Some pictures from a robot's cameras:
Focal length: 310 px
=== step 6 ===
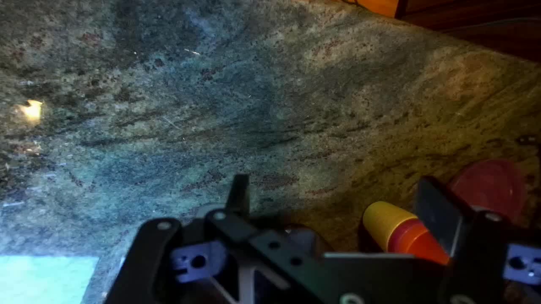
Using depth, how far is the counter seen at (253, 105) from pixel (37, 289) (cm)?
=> 37.8 centimeters
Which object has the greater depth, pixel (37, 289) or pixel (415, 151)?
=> pixel (415, 151)
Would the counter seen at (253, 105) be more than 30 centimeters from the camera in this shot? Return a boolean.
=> true
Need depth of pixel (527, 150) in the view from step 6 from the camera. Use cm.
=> 58.8 centimeters
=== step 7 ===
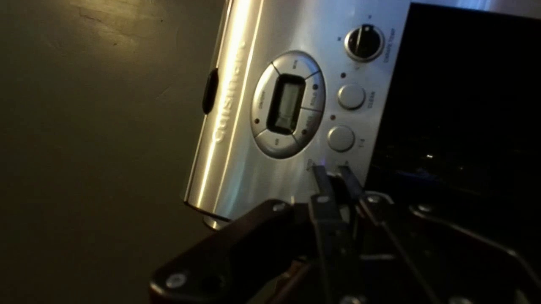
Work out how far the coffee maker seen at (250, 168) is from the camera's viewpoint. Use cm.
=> 18.4 centimeters
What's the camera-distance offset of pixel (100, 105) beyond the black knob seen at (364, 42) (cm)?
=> 33.4 centimeters
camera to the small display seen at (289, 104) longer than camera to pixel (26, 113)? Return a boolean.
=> false
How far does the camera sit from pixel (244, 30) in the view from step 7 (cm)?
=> 18.6 centimeters
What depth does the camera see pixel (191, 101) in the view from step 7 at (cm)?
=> 47.6 centimeters
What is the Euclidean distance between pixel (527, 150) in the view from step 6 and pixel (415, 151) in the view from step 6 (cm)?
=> 25.5 centimeters
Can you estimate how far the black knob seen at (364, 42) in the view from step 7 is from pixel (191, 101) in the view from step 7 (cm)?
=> 35.5 centimeters
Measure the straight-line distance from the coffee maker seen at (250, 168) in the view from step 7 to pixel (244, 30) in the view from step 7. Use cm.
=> 8.3 centimeters
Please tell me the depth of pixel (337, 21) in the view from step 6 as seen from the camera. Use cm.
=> 42.5 centimeters
